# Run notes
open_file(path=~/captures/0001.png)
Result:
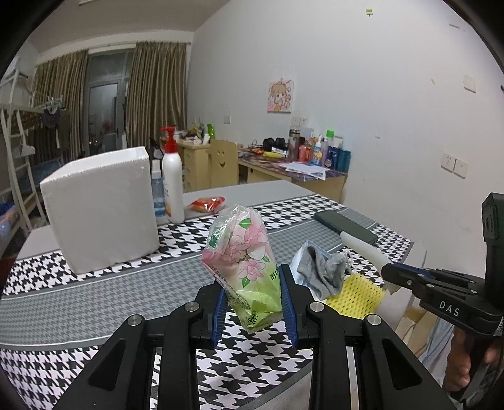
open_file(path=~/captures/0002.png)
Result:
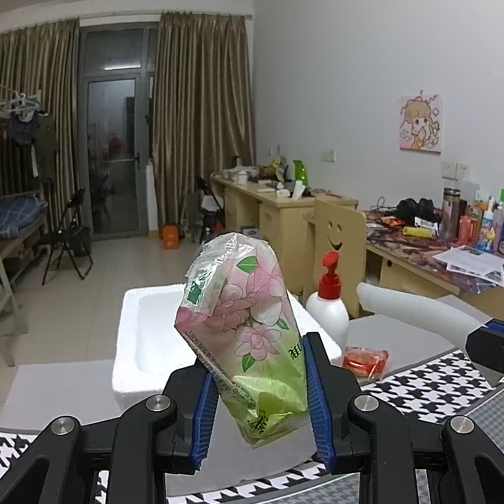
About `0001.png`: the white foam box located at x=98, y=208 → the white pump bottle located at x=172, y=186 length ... 170 millimeters
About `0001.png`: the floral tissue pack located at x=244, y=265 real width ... 34 millimeters
